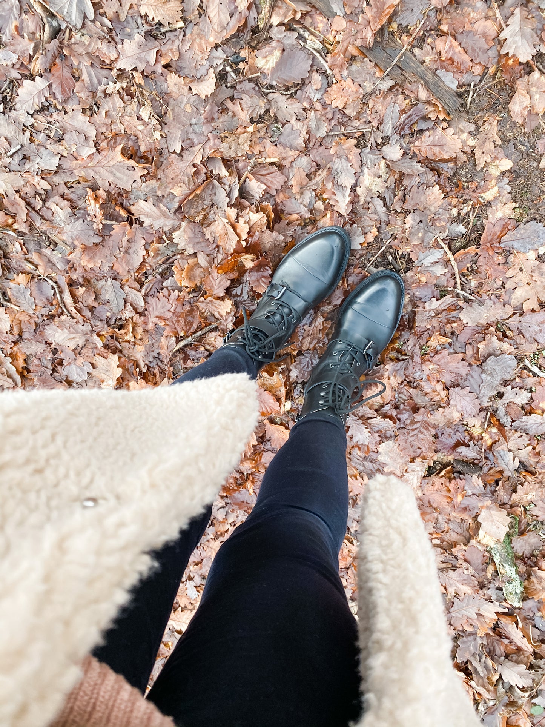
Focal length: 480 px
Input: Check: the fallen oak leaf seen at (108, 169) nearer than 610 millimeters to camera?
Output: nope
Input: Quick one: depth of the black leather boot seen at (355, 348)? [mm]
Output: Roughly 868 millimeters.
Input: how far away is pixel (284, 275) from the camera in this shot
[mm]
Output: Roughly 883 millimeters from the viewpoint.
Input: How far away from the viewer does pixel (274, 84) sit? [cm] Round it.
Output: It's 78 centimeters away.
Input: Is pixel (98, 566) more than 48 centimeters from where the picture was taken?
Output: nope
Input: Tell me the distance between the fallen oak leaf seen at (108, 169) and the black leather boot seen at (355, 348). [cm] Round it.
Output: It's about 52 centimeters.
